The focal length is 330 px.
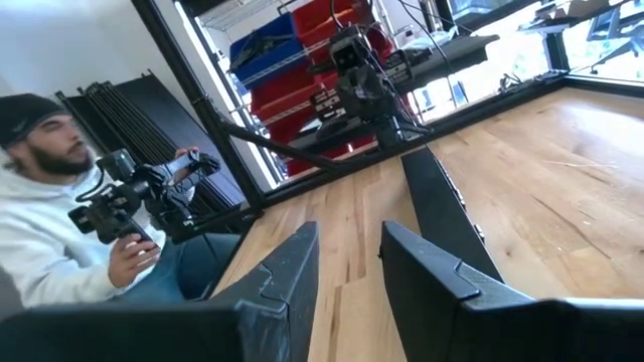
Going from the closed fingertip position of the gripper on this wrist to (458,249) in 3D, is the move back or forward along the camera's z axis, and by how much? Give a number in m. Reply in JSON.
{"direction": "forward", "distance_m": 0.187}

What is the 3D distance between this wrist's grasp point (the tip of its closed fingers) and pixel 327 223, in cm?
45.3

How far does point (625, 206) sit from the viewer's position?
30.4 cm

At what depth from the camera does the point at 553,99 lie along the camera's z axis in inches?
23.05

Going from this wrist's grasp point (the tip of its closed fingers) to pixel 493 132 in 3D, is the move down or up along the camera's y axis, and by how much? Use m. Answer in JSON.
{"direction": "up", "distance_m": 0.106}

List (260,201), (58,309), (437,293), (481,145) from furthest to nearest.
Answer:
(260,201), (481,145), (437,293), (58,309)

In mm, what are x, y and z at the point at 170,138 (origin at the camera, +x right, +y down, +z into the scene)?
(-1236, -349, 2637)

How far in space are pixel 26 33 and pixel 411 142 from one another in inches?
94.29

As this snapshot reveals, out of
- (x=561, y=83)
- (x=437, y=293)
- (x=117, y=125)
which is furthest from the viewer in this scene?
(x=117, y=125)

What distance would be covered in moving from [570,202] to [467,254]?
152 millimetres

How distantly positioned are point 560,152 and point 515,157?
5.5 centimetres

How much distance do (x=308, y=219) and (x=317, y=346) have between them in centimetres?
30.1

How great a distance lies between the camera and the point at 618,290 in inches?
9.48

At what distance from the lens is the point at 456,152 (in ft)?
1.891

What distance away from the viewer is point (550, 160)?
0.426m

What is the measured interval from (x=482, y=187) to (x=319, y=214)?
28.4cm

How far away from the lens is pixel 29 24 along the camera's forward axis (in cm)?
192.0

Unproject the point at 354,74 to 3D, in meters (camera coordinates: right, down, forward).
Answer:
(0.053, -0.177, 0.542)

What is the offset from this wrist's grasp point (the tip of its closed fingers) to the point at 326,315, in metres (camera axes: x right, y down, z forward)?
(-0.006, 0.130, 0.251)

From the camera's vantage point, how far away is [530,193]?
1.262ft

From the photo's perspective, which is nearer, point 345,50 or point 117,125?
point 345,50

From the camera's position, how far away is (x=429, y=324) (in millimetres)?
70

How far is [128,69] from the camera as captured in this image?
238.5 cm

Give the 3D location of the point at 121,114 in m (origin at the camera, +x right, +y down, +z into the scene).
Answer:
(-1.494, -0.498, 2.398)

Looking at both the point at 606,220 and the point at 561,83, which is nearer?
the point at 606,220

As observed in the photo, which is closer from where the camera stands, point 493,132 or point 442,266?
point 442,266

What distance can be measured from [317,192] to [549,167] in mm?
432
